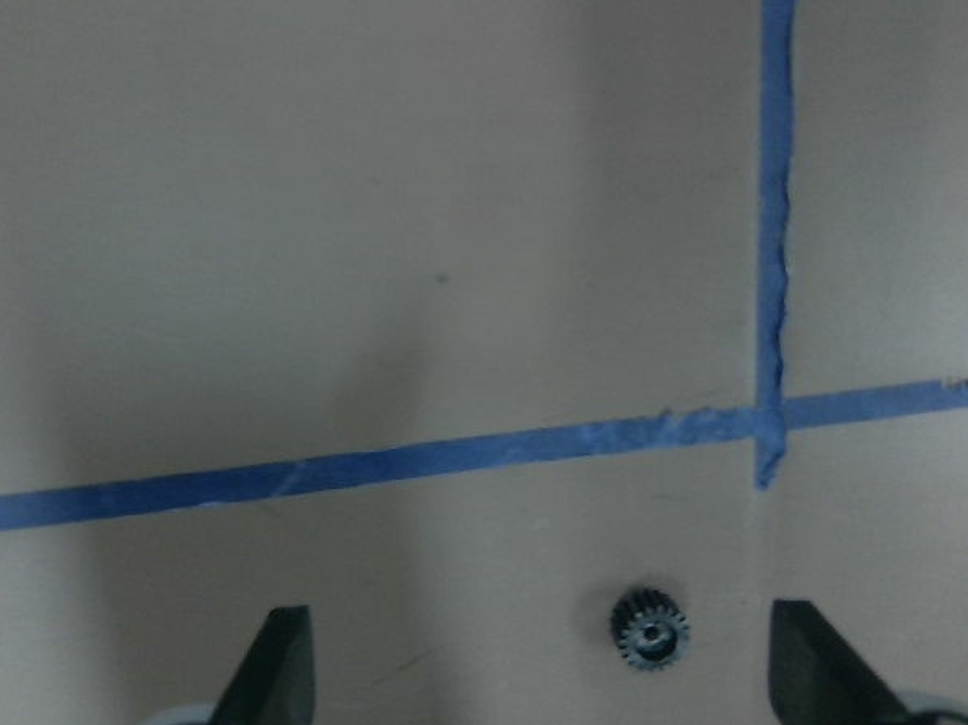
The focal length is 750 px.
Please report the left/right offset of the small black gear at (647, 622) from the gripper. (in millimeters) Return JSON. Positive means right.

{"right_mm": 37}

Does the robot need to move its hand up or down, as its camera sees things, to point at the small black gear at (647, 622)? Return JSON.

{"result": "down"}

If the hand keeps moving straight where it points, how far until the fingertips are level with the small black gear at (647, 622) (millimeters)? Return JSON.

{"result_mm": 58}

